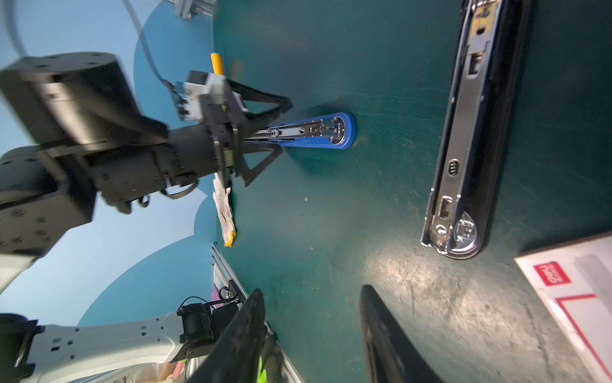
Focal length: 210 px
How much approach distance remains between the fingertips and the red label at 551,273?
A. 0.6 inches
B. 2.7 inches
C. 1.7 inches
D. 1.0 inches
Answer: A
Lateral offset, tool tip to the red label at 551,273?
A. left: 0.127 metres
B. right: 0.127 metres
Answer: B
